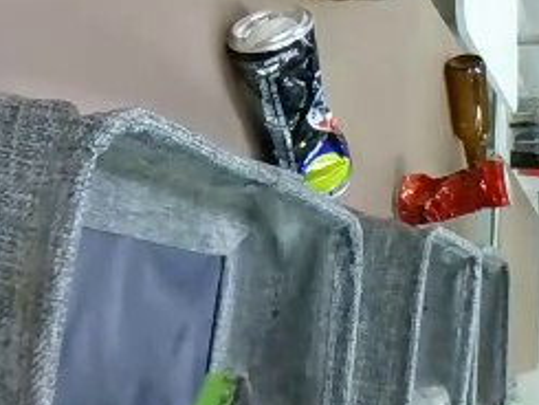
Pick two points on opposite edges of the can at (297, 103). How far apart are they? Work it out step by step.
Actual span ≈ 4.5 cm
Opposite edges: (256, 115), (324, 96)
Apparent span = √((324 - 256)² + (115 - 96)²) = 71 px
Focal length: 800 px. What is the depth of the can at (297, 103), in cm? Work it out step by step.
Depth = focal length · actual span / apparent span = 800 · 4.5 / 71 = 50.7 cm
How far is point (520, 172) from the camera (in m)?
2.456
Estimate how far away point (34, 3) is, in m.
0.329
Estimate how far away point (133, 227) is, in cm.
38.6
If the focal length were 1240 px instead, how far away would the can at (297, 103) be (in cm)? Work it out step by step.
Depth = focal length · actual span / apparent span = 1240 · 4.5 / 71 = 78.6 cm
